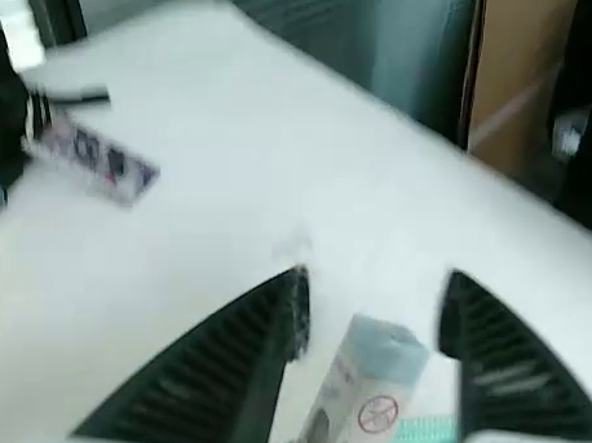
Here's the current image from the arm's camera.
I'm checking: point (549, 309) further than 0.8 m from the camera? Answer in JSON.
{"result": false}

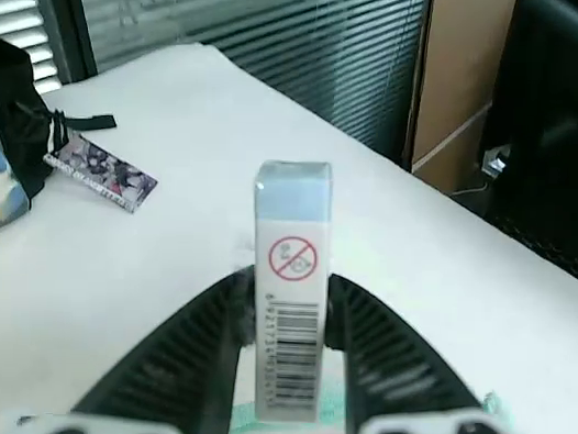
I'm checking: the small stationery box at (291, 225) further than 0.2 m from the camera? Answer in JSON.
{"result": false}

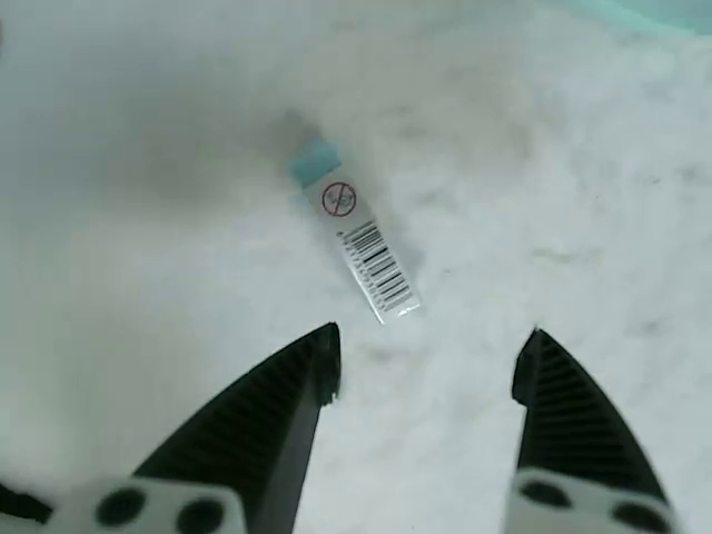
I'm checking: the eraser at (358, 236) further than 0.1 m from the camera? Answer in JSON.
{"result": true}

